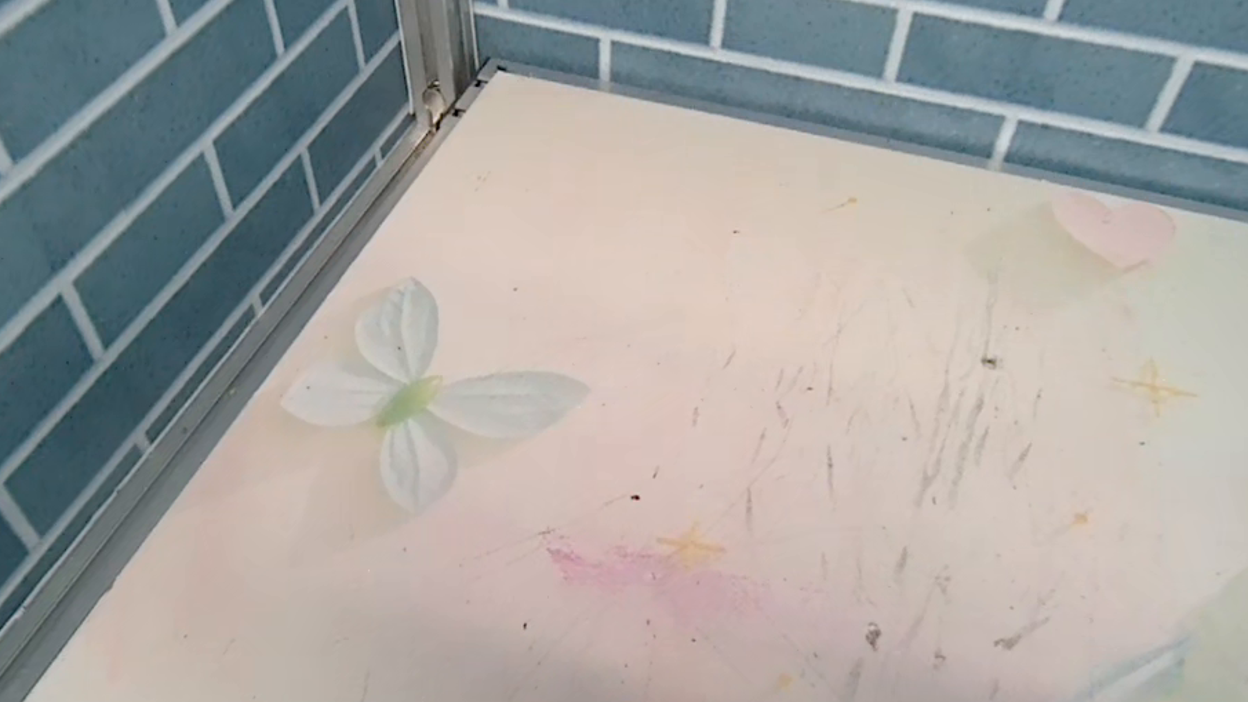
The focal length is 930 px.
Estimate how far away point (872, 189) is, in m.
0.443
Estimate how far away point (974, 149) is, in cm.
49.1
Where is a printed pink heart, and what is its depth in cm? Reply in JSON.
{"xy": [1125, 233], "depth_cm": 41.9}
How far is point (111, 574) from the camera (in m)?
0.326
